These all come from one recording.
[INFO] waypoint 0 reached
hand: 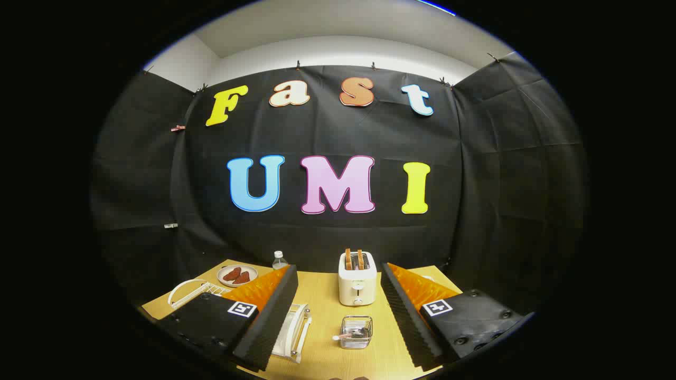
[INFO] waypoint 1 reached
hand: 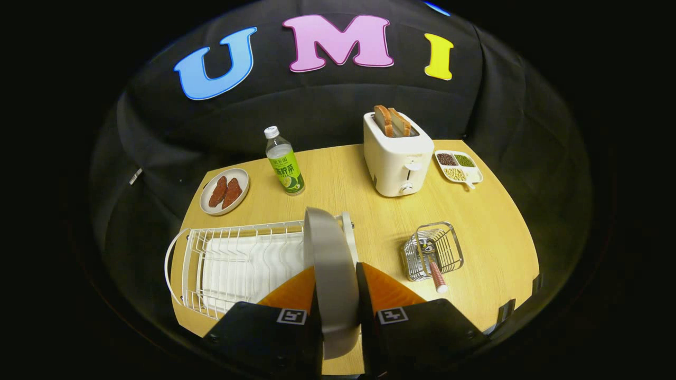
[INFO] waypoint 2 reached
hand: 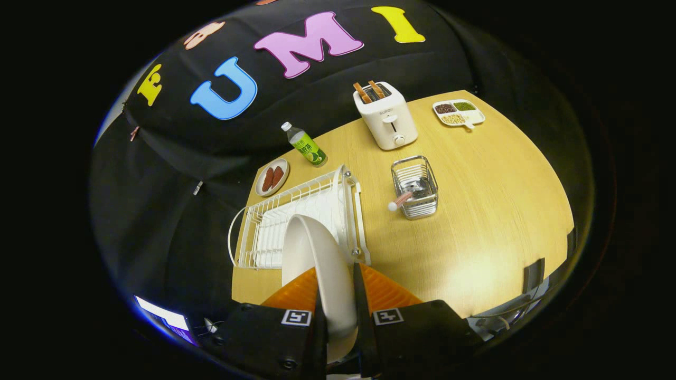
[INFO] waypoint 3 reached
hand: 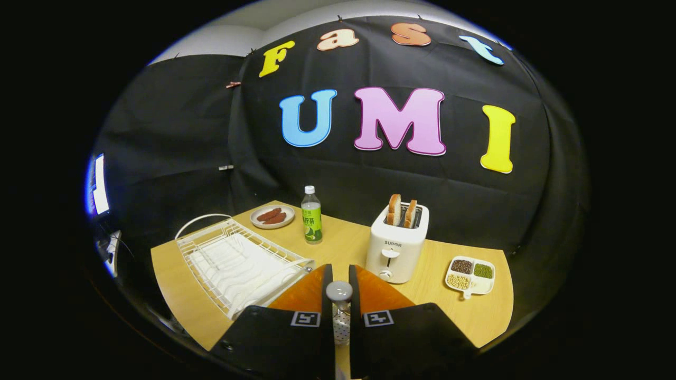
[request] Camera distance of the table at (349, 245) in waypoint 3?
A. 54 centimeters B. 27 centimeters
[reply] A
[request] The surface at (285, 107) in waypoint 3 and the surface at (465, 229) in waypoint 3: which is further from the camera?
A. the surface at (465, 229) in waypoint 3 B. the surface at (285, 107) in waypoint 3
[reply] B
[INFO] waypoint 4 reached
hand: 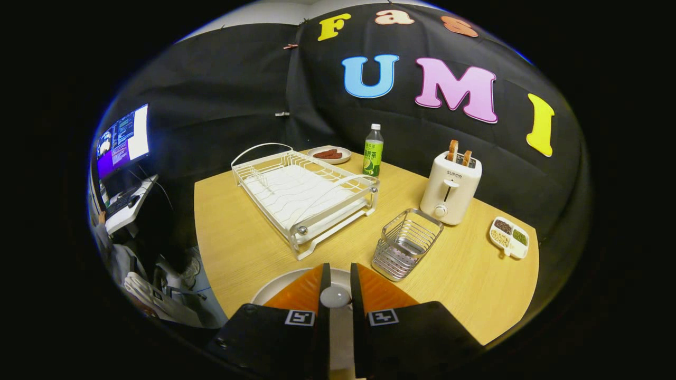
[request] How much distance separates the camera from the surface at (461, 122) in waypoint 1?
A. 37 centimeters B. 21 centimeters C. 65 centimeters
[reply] C
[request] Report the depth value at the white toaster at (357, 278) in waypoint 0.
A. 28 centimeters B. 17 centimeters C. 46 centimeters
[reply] C
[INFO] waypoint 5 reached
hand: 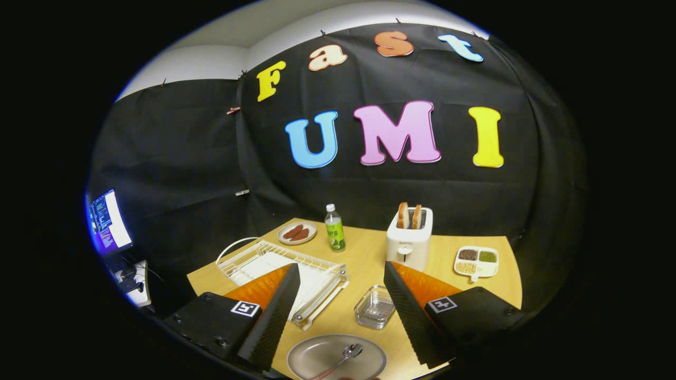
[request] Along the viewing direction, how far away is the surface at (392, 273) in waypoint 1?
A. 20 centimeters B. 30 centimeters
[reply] B
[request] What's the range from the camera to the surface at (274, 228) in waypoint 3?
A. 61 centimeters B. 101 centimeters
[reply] A
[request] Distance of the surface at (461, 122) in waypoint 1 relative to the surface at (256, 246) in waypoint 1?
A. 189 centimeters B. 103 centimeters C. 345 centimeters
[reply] B
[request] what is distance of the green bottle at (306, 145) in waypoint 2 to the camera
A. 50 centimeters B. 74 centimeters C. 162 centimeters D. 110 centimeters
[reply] A
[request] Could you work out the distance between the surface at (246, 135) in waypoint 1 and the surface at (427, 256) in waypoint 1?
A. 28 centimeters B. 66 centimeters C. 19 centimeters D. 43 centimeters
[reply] B
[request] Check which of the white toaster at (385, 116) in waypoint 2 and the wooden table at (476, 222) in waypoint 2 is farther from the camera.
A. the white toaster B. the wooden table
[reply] A
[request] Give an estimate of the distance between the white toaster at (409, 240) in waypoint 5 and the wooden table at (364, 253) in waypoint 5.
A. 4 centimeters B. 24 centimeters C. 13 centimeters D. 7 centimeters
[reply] B
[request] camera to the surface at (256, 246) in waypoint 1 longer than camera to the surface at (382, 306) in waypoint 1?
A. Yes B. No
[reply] A
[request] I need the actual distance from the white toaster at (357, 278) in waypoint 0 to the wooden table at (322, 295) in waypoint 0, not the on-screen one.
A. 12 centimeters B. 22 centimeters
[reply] B
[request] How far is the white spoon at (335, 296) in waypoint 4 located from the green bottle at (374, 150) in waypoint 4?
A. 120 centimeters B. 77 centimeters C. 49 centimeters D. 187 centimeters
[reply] C
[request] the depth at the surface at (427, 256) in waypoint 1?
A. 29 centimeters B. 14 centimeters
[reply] A
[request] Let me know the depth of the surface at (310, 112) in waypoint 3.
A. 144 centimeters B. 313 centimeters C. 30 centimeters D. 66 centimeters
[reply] D
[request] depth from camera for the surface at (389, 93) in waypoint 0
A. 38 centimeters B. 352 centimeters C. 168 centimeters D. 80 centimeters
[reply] D
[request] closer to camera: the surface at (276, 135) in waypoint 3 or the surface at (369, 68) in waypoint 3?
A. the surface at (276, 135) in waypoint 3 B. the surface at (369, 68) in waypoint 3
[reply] B
